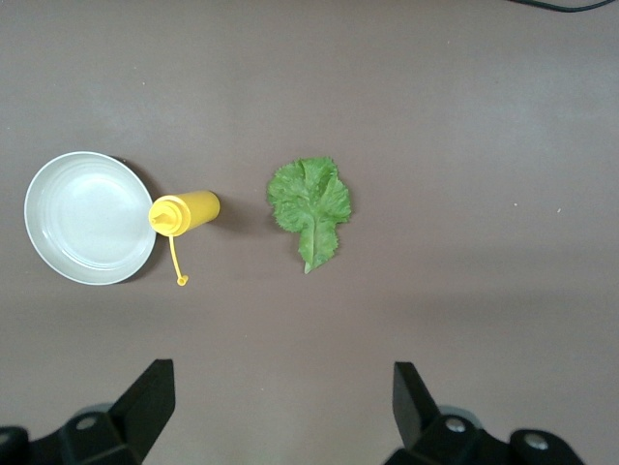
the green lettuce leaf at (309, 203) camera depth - 0.541 m
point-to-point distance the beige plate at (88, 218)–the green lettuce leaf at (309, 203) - 0.340 m
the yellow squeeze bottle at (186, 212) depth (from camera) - 0.429 m
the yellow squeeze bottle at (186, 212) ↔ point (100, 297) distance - 0.287 m
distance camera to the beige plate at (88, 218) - 0.568 m
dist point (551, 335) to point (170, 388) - 0.618 m
